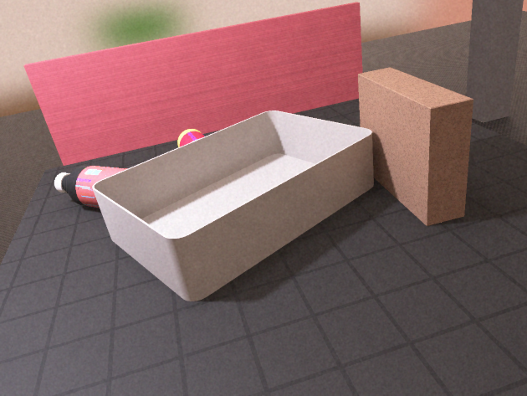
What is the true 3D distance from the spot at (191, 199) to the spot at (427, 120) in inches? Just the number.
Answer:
13.0
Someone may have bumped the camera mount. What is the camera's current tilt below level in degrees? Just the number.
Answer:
28
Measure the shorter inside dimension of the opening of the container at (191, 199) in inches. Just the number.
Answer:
7.8
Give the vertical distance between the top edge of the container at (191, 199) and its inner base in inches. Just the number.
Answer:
2.8
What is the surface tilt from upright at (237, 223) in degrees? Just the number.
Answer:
0
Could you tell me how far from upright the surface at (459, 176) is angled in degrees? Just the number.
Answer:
0
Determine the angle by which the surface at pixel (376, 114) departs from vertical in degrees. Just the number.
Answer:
0
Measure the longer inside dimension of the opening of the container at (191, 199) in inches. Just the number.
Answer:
11.7
